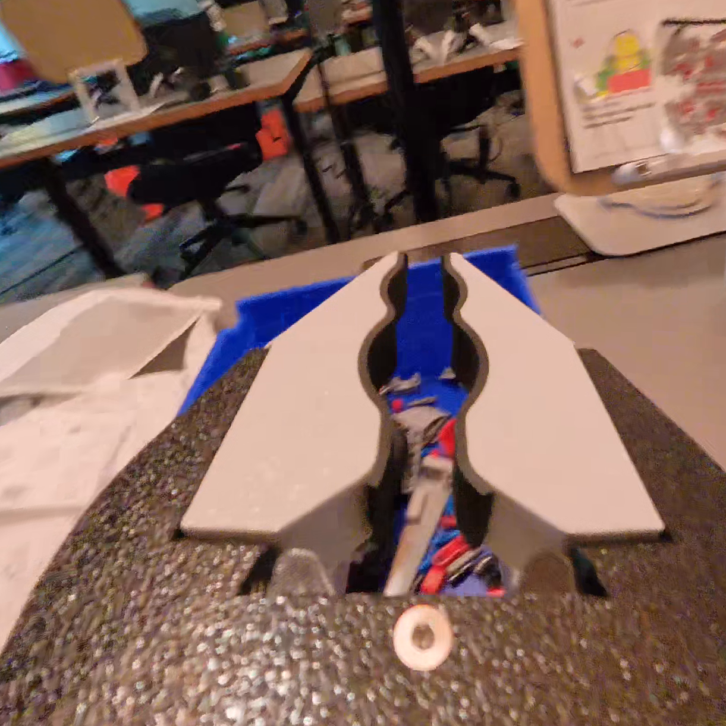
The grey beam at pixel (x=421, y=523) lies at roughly 1 foot from the camera.
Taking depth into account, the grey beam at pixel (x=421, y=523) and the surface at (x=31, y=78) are 19 feet apart.
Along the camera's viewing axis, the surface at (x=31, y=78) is 15 feet out.
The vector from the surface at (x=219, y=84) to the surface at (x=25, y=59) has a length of 2 feet.
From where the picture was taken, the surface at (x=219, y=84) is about 5 feet away.
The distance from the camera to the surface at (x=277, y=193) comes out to 10 feet.
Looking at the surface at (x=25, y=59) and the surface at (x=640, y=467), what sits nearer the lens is the surface at (x=640, y=467).
